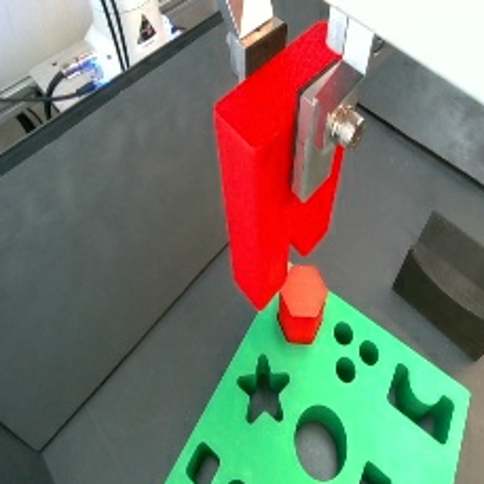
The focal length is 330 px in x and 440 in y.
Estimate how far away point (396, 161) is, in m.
0.58
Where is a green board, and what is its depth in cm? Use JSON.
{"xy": [394, 419], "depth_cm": 33.7}
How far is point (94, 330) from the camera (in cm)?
39.4
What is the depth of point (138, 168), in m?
0.42
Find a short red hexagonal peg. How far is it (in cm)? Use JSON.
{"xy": [303, 294], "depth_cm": 34.7}
